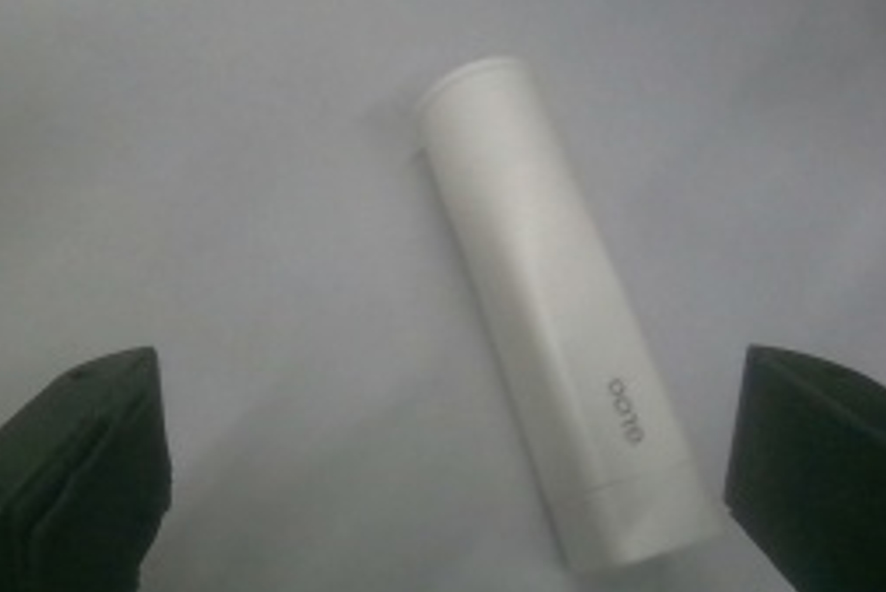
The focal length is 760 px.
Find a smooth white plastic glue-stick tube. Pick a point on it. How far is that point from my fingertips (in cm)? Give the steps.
Where the fingertips would meet: at (440, 394), depth: about 11.4 cm
Smooth white plastic glue-stick tube: at (628, 502), depth: about 11.4 cm
Ahead = object depth - fingertip depth = 11.4 - 11.4 = 0.0 cm
Right of the fingertips: about 2.8 cm
Down from the fingertips: about 1.6 cm
Distance = sqrt(ahead^2 + right^2 + down^2) = sqrt(0.0^2 + 2.8^2 + 1.6^2) = 3.2 cm
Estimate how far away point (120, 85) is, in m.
0.149
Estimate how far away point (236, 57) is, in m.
0.156
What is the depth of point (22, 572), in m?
0.062
